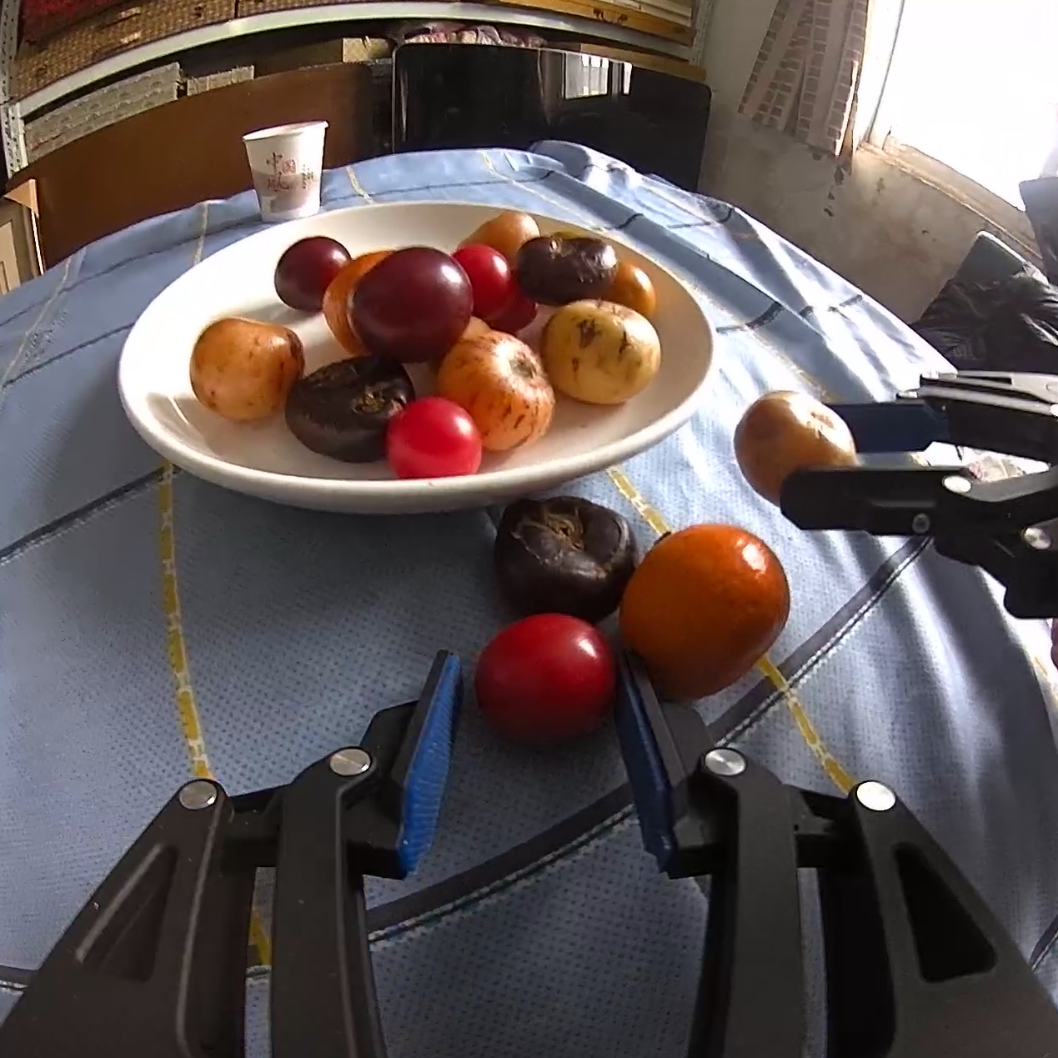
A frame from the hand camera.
After a horizontal flip of the picture, which one should I tell a viewer is the rightmost, the dark purple fruit at x=409, y=308 or the orange at x=706, y=602?

The dark purple fruit

If the photo is flipped horizontally, on which side of the dark purple fruit at x=409, y=308 would the orange at x=706, y=602 appear: left or right?

Left

